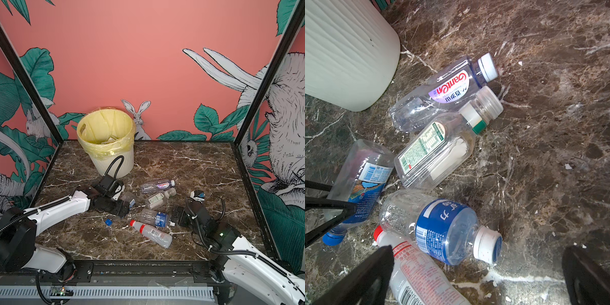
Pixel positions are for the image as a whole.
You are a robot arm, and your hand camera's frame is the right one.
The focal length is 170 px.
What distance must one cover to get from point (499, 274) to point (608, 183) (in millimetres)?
155

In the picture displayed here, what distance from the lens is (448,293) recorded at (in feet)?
0.606

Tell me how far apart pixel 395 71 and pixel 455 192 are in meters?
0.309

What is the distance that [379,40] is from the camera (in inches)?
14.76

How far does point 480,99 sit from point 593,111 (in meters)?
0.132

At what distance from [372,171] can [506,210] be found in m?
0.222

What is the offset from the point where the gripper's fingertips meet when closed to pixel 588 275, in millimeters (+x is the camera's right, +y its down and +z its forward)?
(41, -8, -32)

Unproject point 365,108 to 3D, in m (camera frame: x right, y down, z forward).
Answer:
(-0.214, -0.096, 0.438)

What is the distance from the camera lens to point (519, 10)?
27.4cm

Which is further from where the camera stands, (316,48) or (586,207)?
(316,48)

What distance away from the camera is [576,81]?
20.1cm

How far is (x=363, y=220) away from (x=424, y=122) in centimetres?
19.7

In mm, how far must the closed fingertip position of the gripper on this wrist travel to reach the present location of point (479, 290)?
156

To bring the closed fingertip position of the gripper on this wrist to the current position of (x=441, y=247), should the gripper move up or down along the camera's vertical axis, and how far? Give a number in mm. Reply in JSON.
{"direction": "down", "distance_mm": 39}

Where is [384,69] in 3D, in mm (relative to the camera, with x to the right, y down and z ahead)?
(-153, -166, 393)

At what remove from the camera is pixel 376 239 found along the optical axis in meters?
0.274

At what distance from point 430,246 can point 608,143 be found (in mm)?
221

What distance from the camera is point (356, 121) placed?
454 millimetres

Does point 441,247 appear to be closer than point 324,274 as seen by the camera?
Yes

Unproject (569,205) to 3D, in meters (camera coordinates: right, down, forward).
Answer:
(0.124, 0.055, 0.175)

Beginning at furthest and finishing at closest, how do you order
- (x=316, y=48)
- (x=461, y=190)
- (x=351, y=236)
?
1. (x=351, y=236)
2. (x=316, y=48)
3. (x=461, y=190)

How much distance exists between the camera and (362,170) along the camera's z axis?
292 millimetres

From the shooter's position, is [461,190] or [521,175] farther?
[461,190]

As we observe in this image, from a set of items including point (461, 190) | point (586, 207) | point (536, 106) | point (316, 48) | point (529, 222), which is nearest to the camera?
point (586, 207)

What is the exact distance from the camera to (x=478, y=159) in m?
0.249

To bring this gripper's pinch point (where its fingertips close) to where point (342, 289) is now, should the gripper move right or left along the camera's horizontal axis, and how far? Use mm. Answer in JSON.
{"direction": "left", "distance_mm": 54}

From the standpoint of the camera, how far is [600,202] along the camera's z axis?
160 millimetres
